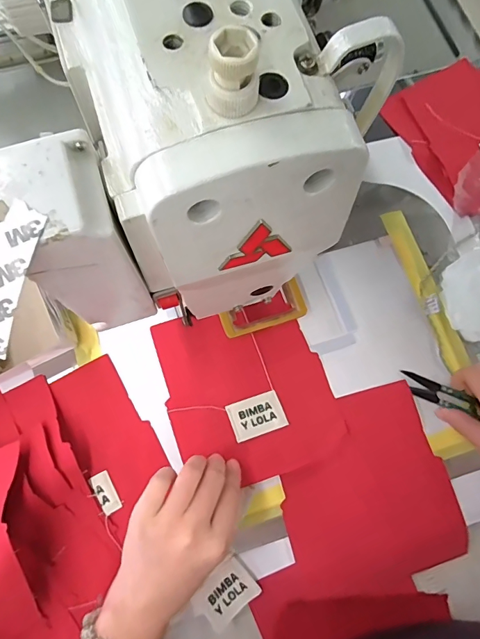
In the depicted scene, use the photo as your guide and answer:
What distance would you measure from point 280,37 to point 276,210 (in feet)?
0.219

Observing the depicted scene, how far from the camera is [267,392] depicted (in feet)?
1.239

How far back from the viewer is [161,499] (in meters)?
0.281

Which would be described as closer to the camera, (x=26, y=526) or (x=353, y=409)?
(x=26, y=526)

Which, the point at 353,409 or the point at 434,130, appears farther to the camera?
the point at 434,130

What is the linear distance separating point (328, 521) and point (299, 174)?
1.031ft

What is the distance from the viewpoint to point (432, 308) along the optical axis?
0.412 meters

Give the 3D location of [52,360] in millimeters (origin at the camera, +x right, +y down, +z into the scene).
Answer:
(-180, 39, 381)

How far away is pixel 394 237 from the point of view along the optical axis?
432 millimetres

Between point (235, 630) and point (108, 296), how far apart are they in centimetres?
32.3

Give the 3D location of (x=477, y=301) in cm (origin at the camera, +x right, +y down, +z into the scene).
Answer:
(23.9, -1.8, 42.1)

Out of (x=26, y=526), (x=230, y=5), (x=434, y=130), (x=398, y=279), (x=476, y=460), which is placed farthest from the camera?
(x=434, y=130)

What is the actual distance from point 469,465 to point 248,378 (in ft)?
0.698

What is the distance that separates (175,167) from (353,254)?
31.5 centimetres

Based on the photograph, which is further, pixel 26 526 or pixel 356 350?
pixel 356 350

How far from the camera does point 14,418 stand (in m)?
0.362

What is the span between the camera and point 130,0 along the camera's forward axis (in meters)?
0.168

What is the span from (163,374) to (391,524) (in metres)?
0.247

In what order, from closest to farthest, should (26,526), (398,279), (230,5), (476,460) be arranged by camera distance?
(230,5) → (26,526) → (476,460) → (398,279)

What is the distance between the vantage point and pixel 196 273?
0.209 m

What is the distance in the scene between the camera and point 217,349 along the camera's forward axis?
39.0 centimetres

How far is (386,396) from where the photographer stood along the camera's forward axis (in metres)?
0.389

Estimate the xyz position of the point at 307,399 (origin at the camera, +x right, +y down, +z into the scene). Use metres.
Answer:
(0.062, 0.075, 0.382)
